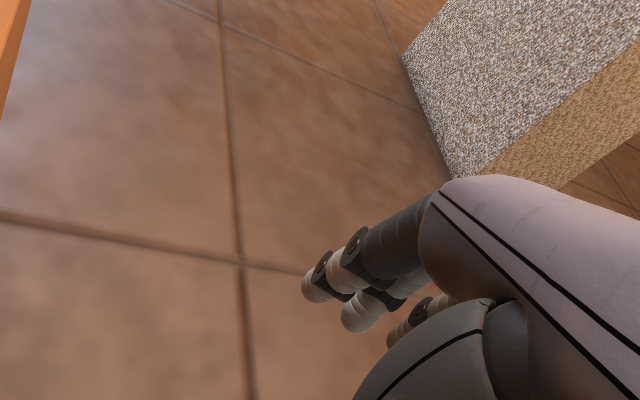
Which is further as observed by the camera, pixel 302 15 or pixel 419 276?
pixel 302 15

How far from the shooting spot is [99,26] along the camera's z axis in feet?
1.896

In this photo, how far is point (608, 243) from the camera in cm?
6.8

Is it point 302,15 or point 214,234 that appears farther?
point 302,15

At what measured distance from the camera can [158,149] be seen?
517 millimetres

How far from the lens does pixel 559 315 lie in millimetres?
64

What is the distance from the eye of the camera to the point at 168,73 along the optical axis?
59.8cm

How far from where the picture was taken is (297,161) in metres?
0.639

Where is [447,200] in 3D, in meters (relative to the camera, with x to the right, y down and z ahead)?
(0.029, 0.000, 0.115)

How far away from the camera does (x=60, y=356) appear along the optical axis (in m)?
0.351

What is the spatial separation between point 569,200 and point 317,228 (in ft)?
1.627

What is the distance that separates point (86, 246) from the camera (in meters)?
0.410

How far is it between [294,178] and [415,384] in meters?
0.544

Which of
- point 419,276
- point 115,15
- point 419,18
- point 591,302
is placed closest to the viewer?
point 591,302

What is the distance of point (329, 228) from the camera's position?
596 mm

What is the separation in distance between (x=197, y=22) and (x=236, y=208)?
31.3cm

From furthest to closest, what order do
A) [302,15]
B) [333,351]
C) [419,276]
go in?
[302,15] > [333,351] > [419,276]

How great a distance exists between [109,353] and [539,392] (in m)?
0.367

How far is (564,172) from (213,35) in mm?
600

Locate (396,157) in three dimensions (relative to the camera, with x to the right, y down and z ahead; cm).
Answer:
(11.8, -6.6, 79.0)

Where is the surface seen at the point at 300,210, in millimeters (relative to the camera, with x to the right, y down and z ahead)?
(-22, 12, 586)

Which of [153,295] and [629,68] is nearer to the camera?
[153,295]

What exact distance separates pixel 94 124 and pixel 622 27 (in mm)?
654
